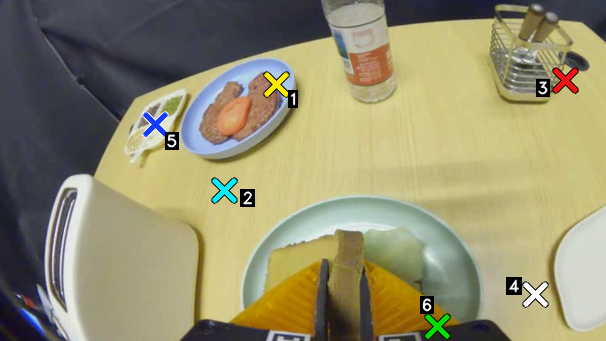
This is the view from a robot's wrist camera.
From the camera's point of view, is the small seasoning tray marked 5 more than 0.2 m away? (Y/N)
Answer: Y
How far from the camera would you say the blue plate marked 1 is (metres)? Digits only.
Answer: 0.407
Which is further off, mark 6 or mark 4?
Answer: mark 4
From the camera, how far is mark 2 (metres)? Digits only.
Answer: 0.338
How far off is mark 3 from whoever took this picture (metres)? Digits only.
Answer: 0.221
